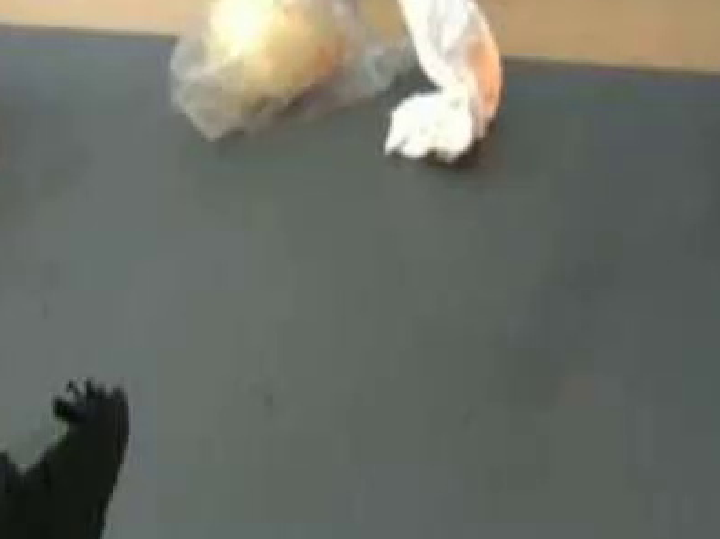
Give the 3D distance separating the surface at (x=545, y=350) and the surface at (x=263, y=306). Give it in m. 0.116 m.
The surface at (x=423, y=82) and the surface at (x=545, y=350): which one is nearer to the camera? The surface at (x=545, y=350).
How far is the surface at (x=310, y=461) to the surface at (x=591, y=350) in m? 0.108 m.
